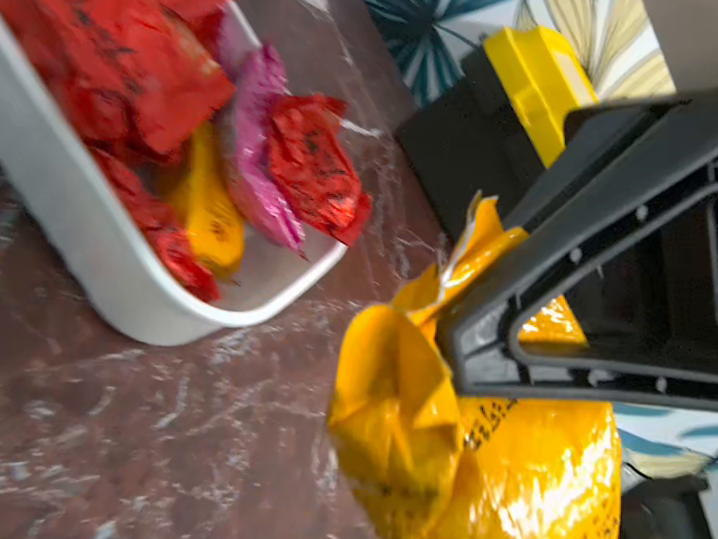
gripper opening for the red sachet seen at (311, 169): 1.8 inches
the magenta bag depth from viewpoint: 12.6 inches
